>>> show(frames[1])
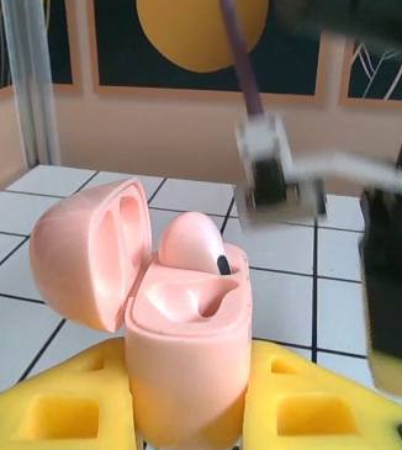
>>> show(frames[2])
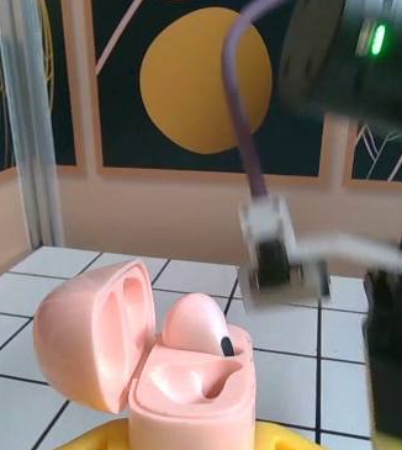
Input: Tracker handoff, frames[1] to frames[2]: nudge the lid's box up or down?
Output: Down.
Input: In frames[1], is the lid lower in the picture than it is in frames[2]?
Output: No.
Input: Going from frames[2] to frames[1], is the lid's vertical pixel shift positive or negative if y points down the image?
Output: Negative.
